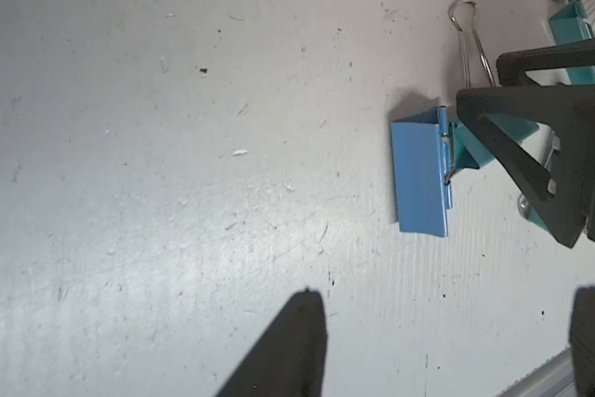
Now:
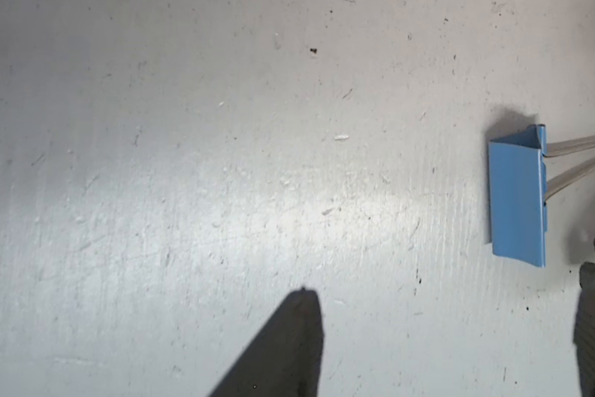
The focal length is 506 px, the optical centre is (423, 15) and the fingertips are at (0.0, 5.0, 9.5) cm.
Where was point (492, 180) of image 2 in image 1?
[396, 164]
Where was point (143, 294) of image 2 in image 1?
[34, 331]
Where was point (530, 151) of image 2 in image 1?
[431, 128]
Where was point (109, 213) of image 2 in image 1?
out of view
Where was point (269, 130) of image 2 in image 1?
[162, 153]
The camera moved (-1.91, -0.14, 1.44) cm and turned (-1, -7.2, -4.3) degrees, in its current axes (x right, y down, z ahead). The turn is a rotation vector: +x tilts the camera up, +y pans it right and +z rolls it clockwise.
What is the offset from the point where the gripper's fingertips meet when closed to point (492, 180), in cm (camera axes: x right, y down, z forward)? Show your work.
In image 1: (396, 164)
Lens distortion: small
With the camera's turn undone = (396, 164) rotated by (1, 7.2, 4.3) degrees = (449, 154)
Parallax in x = 449 - 492 = -43 px
Pixels from centre = 449 - 423 = 26 px
Depth = (focal length · move right - pixels from centre · move ahead) / parallax = (506 · (-1.91) - 26 · 1.44) / (-43) = (-966.46 - 37.44) / (-43) = -1003.9 / (-43) = 23.3 cm
Right of the camera ≈ 3.1 cm
Down from the camera ≈ 7.1 cm
From the fingertips = (right, down, depth) - fingertips = (3.1, 7.1, 23.3) - (0.0, 5.0, 9.5) = (3.1, 2.1, 13.8) cm
Between the fingers? no
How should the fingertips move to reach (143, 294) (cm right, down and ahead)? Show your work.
In image 1: (34, 331)
Lens distortion: small
With the camera's turn undone = (34, 331) rotated by (1, 7.2, 4.3) degrees = (110, 268)
Parallax in x = 110 - 143 = -33 px
Pixels from centre = 110 - 423 = -313 px
Depth = (focal length · move right - pixels from centre · move ahead) / parallax = (506 · (-1.91) - (-313) · 1.44) / (-33) = (-966.46 - (-450.72)) / (-33) = -515.74 / (-33) = 15.6 cm
Right of the camera ≈ -8.7 cm
Down from the camera ≈ 8.1 cm
From the fingertips = (right, down, depth) - fingertips = (-8.7, 8.1, 15.6) - (0.0, 5.0, 9.5) = (-8.7, 3.1, 6.1) cm
Between the fingers? no
